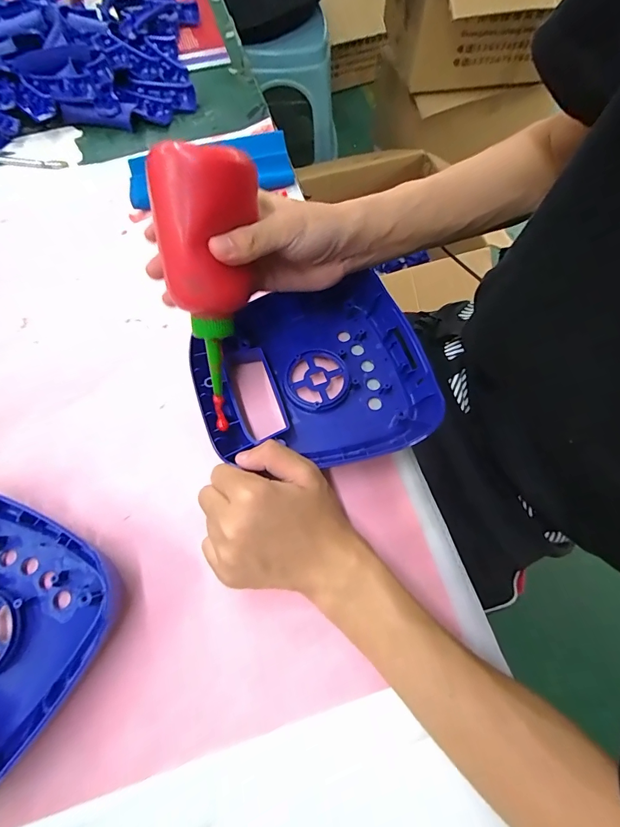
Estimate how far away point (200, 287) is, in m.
0.25
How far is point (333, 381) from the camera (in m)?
0.32
